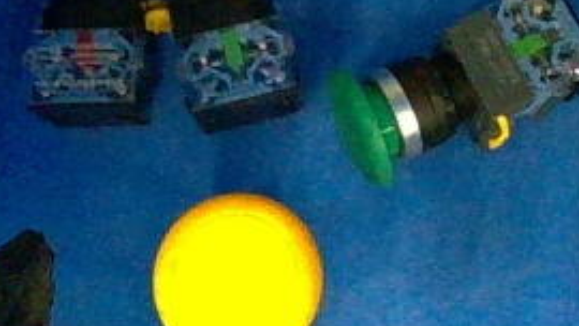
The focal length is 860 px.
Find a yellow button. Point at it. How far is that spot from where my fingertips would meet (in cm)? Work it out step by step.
Where the fingertips would meet: pixel (389, 250), depth: about 10.2 cm
Yellow button: pixel (239, 282), depth: about 19.1 cm
Ahead = object depth - fingertip depth = 19.1 - 10.2 = 8.9 cm
Right of the fingertips: about -2.6 cm
Down from the fingertips: about 2.6 cm
Distance = sqrt(ahead^2 + right^2 + down^2) = sqrt(8.9^2 + (-2.6)^2 + 2.6^2) = 9.6 cm
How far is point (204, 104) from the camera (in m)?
0.254
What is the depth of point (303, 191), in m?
0.272
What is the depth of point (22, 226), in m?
0.269
